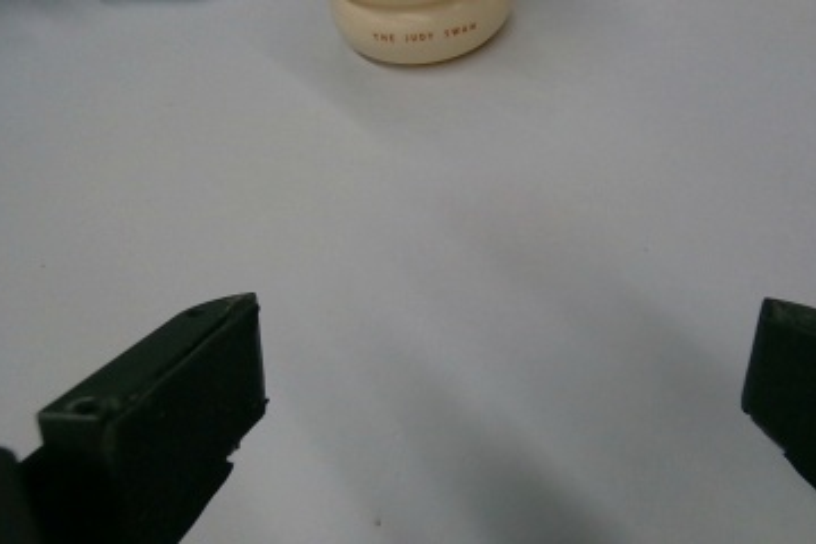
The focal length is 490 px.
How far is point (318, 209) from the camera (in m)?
0.218
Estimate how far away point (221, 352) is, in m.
0.075
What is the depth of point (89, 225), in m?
0.229
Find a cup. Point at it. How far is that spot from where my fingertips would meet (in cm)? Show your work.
Where the fingertips would meet: pixel (491, 300), depth ~ 11.2 cm
Cup: pixel (422, 28), depth ~ 24.4 cm
Ahead = object depth - fingertip depth = 24.4 - 11.2 = 13.2 cm
Right of the fingertips ~ -2.4 cm
Down from the fingertips ~ -12.8 cm
Total distance = sqrt(ahead**2 + right**2 + down**2) = sqrt(13.2**2 + (-2.4)**2 + (-12.8)**2) = 18.5 cm
